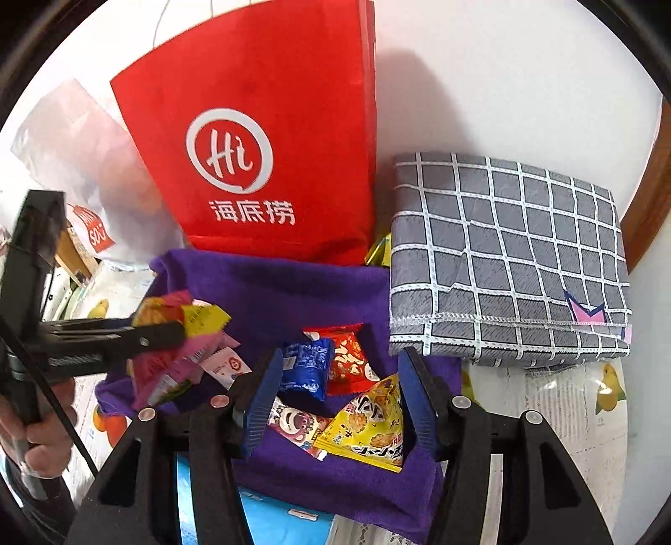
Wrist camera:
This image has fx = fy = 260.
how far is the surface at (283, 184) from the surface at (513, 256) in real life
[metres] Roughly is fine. That's roughly 0.23 m.
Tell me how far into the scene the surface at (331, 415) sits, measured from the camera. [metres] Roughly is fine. The depth is 0.20 m.
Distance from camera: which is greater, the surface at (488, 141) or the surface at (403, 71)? It would be the surface at (488, 141).
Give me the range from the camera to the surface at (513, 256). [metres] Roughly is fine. I'd estimate 0.21 m.
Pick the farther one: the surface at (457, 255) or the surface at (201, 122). The surface at (457, 255).
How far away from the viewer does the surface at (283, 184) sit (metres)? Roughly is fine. About 0.20 m.
